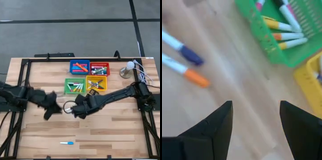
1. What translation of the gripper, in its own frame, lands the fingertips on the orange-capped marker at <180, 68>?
left by 0.097 m, up by 0.002 m, forward by 0.096 m
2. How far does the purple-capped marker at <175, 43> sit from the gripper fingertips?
0.154 m
